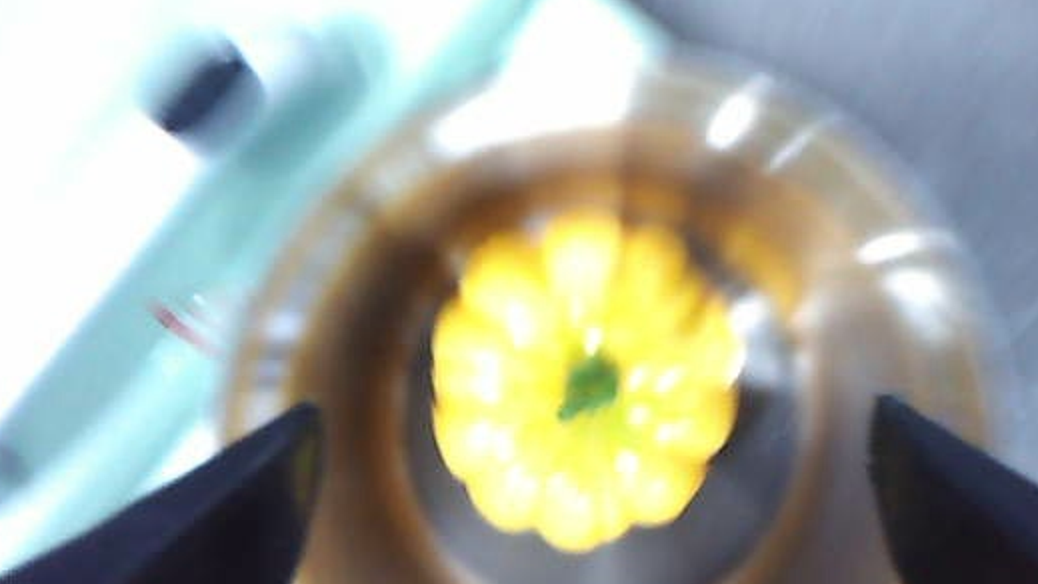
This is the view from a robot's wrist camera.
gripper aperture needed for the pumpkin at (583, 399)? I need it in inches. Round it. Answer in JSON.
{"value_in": 3}

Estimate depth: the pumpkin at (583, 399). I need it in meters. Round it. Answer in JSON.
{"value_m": 0.21}

